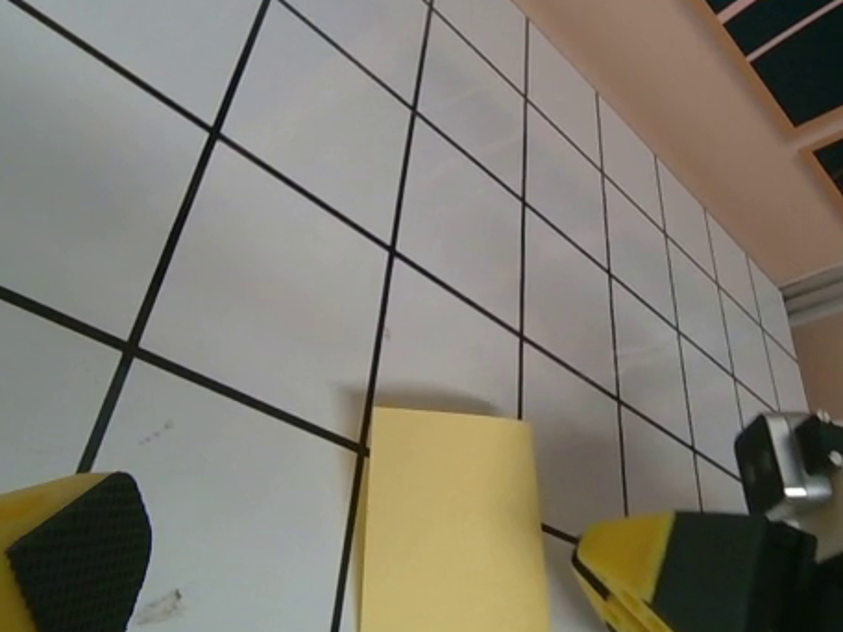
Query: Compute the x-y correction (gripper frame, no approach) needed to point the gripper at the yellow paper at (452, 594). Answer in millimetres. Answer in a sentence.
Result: To line the gripper up with the yellow paper at (452, 594) in its own frame, it should move 16mm to the left and 173mm down.
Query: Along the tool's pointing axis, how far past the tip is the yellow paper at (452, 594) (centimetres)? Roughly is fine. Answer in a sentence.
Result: The gripper's remaining advance to be level with the yellow paper at (452, 594) is 12cm.
